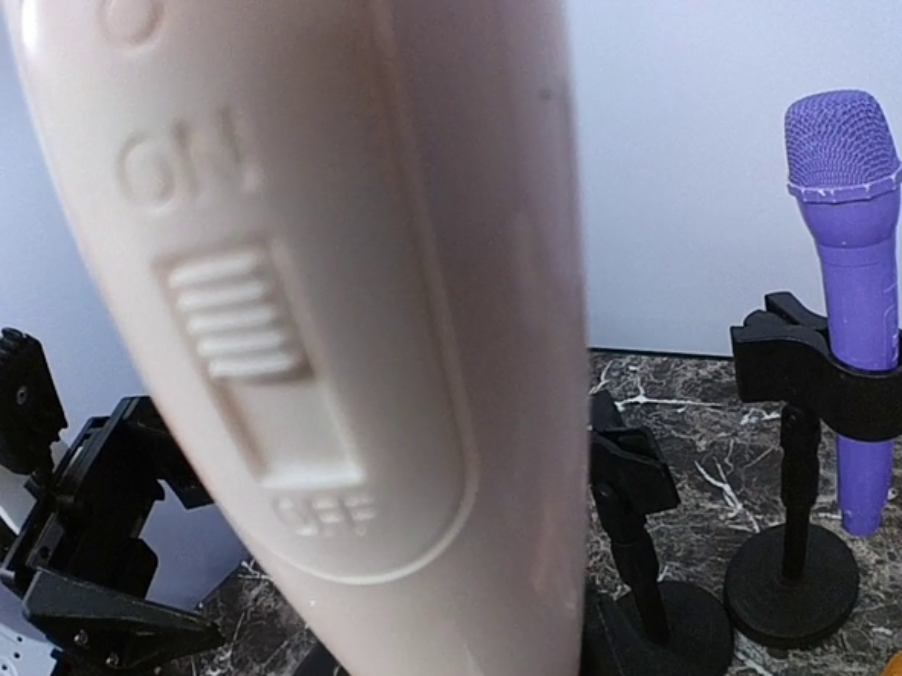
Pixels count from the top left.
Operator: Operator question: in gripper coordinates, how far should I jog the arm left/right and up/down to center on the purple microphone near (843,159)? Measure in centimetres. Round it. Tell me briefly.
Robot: Go 13 centimetres to the right and 9 centimetres up.
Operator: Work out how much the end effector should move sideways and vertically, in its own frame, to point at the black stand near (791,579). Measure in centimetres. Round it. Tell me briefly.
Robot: Go 23 centimetres to the right and 19 centimetres down.
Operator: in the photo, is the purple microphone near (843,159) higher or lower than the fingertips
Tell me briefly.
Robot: In the photo, the purple microphone near (843,159) appears higher than the fingertips.
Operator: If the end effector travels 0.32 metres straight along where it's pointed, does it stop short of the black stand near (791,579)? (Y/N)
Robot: N
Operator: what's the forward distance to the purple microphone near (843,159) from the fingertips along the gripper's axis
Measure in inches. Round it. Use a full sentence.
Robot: Ignoring sideways offset, the purple microphone near (843,159) is ahead of the fingertips along the gripper's pointing direction by 4 inches.
